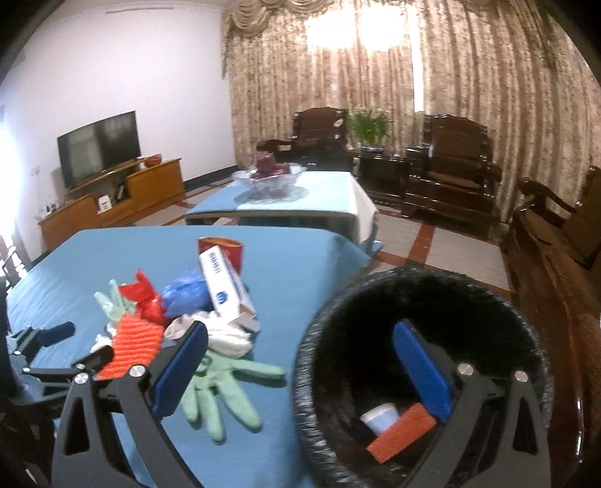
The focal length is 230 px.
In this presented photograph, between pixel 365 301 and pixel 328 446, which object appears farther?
pixel 365 301

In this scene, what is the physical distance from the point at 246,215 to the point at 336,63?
2.717 m

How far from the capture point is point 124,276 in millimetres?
415

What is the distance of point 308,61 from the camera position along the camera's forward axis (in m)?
2.271

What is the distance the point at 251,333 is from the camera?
289 mm

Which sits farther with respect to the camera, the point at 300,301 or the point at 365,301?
the point at 300,301

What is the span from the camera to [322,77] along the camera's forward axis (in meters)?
2.290

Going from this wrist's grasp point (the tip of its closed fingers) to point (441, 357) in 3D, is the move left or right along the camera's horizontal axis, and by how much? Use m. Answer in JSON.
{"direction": "right", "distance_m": 0.055}

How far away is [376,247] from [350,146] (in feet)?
5.797

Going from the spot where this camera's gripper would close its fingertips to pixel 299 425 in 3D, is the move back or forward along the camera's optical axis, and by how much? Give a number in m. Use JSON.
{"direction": "forward", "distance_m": 0.030}

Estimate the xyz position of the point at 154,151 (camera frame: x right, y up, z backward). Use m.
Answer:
(-2.062, 1.472, -2.554)

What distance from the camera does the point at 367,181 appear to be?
2266 mm

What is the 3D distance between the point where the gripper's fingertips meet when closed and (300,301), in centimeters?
21.5

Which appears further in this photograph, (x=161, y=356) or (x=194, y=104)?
(x=194, y=104)

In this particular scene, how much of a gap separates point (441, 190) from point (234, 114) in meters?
3.524

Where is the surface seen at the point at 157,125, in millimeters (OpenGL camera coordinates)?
(-2036, 1854, -2435)

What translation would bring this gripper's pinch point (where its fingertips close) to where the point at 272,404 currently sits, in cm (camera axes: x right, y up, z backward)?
(-3.0, -11.8, -7.3)

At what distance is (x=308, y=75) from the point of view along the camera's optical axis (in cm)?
238.2

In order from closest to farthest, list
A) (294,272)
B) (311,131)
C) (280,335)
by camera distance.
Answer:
(280,335) → (294,272) → (311,131)

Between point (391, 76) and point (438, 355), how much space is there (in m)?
2.880

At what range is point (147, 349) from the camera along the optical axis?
8.31 inches

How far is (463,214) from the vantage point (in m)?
1.501

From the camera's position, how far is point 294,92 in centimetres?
264.7

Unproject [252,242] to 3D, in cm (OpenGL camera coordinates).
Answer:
(-10.8, 3.0, -50.8)

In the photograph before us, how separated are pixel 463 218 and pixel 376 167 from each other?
99.7cm

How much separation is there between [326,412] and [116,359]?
23.9 centimetres

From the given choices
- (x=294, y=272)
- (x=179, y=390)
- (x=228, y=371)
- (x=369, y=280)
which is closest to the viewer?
(x=179, y=390)
